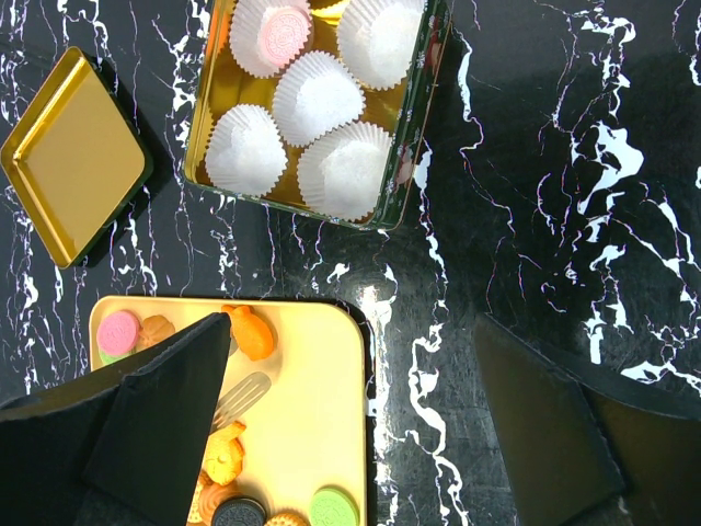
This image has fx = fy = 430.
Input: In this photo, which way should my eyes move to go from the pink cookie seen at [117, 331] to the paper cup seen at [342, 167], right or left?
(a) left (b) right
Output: b
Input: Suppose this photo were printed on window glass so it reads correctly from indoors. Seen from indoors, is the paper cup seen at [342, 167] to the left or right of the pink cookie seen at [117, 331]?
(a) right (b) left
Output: a
